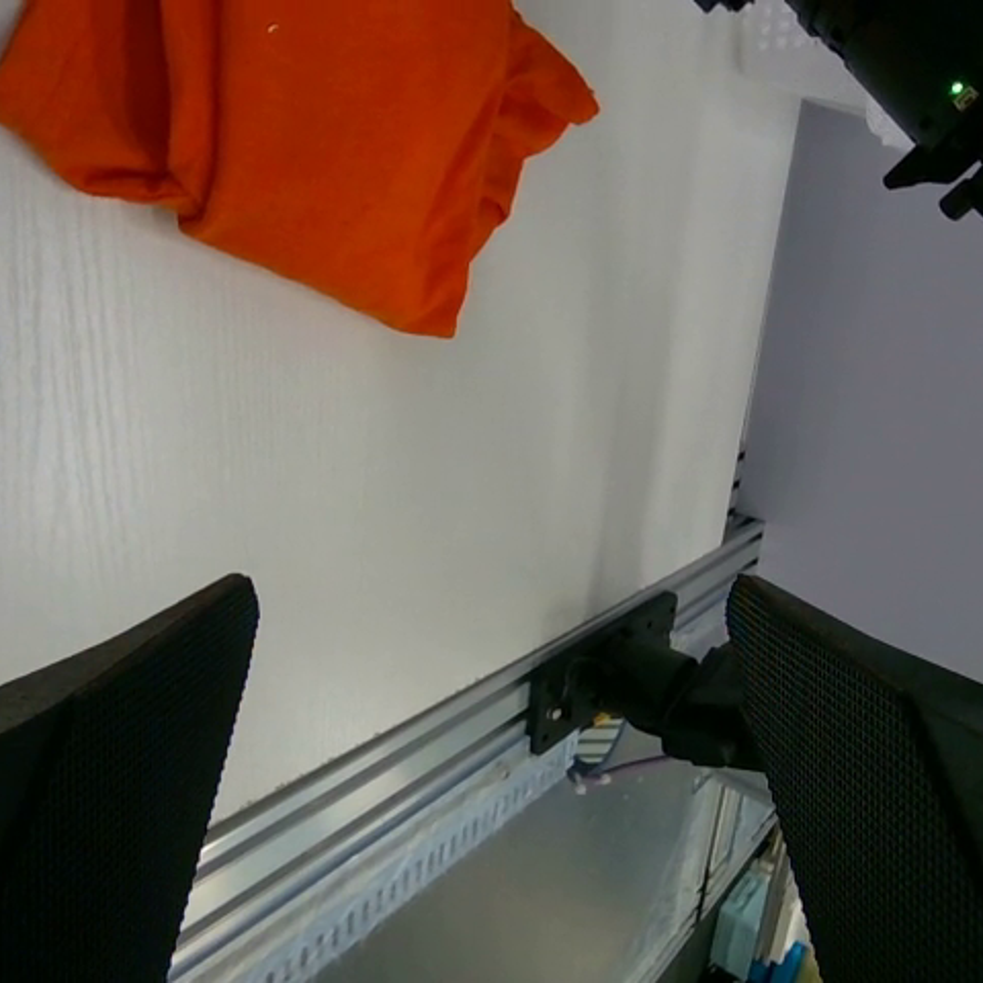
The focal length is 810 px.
[INFO] the orange cloth seen at x=345, y=144 left-right offset: Left 55 millimeters.
[INFO] end effector to the orange cloth seen at x=345, y=144 axial: 206 millimeters.
